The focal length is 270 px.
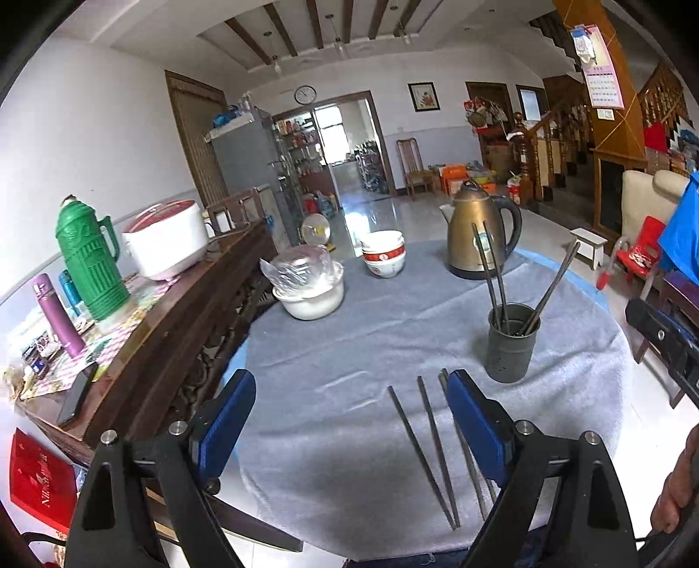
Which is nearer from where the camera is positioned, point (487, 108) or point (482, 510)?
point (482, 510)

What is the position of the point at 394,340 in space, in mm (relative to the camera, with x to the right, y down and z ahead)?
(88, 79, 508)

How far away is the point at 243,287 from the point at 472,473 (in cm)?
73.0

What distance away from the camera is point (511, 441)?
6.2cm

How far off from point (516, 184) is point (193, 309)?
3545 millimetres

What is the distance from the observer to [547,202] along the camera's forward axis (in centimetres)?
232.8

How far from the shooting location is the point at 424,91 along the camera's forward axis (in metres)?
3.490

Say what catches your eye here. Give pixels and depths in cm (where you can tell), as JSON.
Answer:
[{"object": "dark metal utensil cup", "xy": [511, 345], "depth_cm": 31.3}, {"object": "wooden sideboard", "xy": [166, 306], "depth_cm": 44.7}, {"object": "green thermos", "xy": [90, 257]}, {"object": "gold kettle", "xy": [464, 227], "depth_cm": 56.6}, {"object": "plastic bag", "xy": [307, 286], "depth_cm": 58.6}, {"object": "grey cloth-covered round table", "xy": [341, 349], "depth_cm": 52.5}]

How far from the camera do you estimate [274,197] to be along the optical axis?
2599 millimetres

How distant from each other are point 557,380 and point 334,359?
1.320 feet

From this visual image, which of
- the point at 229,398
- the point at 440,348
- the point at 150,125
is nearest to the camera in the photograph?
the point at 229,398

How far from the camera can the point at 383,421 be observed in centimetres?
35.9

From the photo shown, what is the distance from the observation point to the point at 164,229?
1.706 ft

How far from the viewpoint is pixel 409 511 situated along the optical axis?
229 mm

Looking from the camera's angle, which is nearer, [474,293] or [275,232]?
[474,293]

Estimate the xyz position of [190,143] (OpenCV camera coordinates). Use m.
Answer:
(-1.582, -1.556, 1.998)

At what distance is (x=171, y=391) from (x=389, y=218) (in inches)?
134.65

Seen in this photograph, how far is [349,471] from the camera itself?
30.0cm
